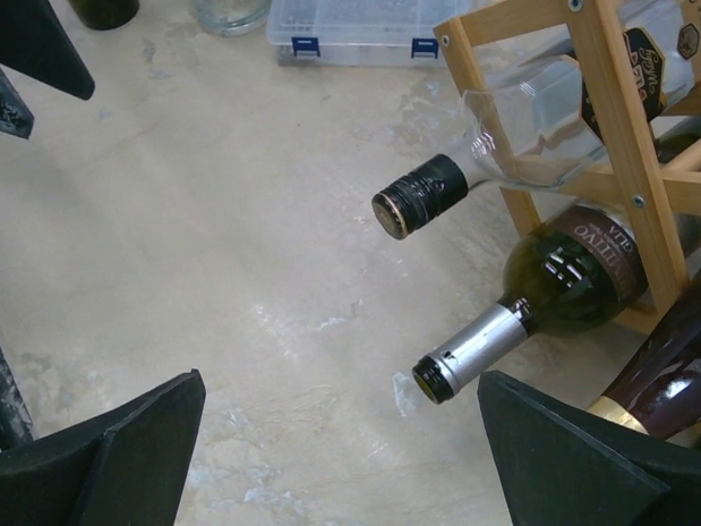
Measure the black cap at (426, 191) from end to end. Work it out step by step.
Physical span ≈ 5.1 cm
Endpoints: (380, 223), (459, 170)
Apparent span = sqrt((459 - 380)^2 + (223 - 170)^2) = 95 px
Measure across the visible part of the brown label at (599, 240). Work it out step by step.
Physical span ≈ 6.6 cm
Endpoints: (570, 207), (644, 291)
Apparent span = sqrt((644 - 570)^2 + (291 - 207)^2) = 112 px
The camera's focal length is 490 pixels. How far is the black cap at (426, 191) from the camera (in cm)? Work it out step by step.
Distance from the camera = focal length * physical span / apparent span = 490 * 5.1 / 95 = 26.3 cm
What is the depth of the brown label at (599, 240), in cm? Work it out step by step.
Distance from the camera = focal length * physical span / apparent span = 490 * 6.6 / 112 = 28.9 cm
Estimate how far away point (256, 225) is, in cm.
44.4
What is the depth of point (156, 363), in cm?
39.6
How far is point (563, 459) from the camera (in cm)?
9.1
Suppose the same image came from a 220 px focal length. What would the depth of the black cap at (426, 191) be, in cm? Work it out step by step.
Distance from the camera = focal length * physical span / apparent span = 220 * 5.1 / 95 = 11.8 cm
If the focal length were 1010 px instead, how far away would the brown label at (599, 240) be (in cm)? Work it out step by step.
Distance from the camera = focal length * physical span / apparent span = 1010 * 6.6 / 112 = 59.5 cm
